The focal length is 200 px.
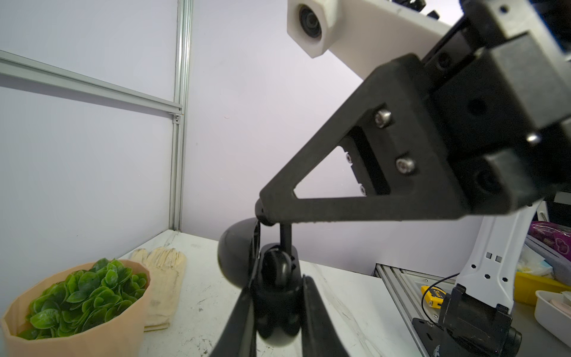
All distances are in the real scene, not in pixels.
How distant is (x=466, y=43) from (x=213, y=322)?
478 millimetres

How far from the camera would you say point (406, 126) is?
8.2 centimetres

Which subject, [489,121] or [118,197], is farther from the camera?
[118,197]

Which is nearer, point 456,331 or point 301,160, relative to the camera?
point 301,160

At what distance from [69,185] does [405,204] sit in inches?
22.82

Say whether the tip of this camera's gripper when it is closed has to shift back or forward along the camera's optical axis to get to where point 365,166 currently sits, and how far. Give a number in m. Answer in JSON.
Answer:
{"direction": "forward", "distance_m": 0.021}

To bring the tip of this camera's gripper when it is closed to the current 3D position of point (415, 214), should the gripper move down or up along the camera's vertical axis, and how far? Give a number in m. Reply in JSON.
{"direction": "up", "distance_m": 0.037}

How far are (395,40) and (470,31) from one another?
0.120 ft

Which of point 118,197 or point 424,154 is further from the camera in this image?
point 118,197

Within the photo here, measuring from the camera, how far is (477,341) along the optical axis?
0.30 m

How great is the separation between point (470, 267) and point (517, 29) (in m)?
0.40

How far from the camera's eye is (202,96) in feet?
2.21

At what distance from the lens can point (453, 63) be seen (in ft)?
0.26

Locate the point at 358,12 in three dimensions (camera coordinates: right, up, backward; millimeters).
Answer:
(41, 80, -105)

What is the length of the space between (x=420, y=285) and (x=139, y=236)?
0.84 metres

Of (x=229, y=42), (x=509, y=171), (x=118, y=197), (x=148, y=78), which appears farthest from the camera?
(x=229, y=42)

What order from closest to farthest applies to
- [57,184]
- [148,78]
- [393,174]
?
[393,174]
[57,184]
[148,78]

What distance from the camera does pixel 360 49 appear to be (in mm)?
118

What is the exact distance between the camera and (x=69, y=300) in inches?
9.85

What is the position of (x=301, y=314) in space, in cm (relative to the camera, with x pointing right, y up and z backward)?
(0.9, -5.3, -8.3)

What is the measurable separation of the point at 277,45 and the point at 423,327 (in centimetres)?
77.3

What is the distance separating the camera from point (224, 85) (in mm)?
658

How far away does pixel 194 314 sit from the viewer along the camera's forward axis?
15.53 inches

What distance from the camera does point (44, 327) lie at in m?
0.23

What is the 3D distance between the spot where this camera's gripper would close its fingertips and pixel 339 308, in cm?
45.8

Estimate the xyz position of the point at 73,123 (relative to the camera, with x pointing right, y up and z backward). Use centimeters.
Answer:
(-40.9, 9.8, -39.7)

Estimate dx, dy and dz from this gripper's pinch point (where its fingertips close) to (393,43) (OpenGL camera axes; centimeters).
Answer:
(6.0, 11.5, -0.9)
